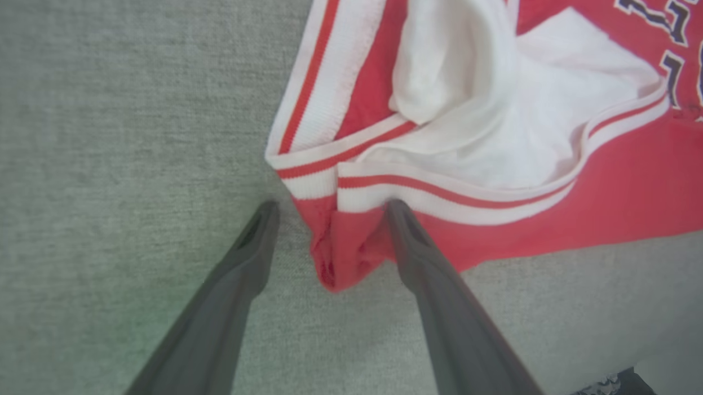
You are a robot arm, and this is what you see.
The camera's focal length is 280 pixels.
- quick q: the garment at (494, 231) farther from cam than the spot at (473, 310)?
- Yes.
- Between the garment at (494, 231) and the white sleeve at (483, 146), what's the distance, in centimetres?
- About 3.8 cm.
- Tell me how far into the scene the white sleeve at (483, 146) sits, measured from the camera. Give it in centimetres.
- About 9.9 cm.
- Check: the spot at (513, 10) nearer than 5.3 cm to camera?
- No.
